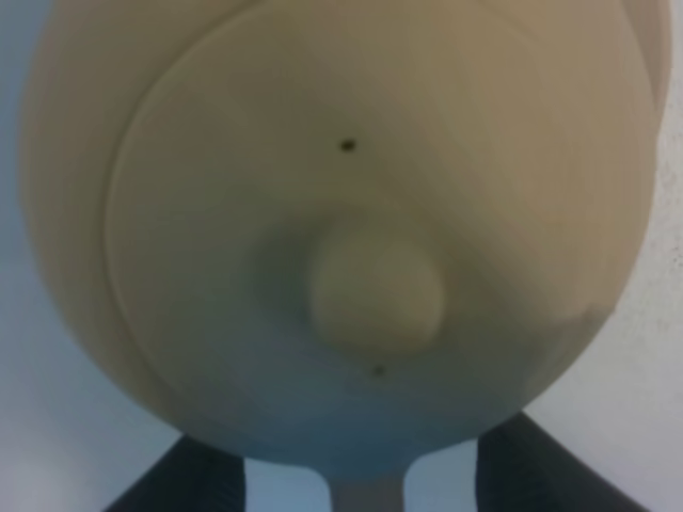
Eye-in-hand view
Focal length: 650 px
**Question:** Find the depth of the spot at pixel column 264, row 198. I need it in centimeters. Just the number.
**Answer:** 8.1

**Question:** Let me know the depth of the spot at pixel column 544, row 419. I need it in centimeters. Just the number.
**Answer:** 18.5

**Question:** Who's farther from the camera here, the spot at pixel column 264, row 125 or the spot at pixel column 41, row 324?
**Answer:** spot at pixel column 41, row 324

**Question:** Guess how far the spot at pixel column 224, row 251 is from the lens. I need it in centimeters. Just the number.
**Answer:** 8.3

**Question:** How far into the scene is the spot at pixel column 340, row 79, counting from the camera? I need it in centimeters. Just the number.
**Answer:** 7.7

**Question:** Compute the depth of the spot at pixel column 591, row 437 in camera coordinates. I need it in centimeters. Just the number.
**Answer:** 18.7

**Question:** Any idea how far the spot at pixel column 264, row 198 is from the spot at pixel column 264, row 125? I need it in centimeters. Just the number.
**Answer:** 0.9

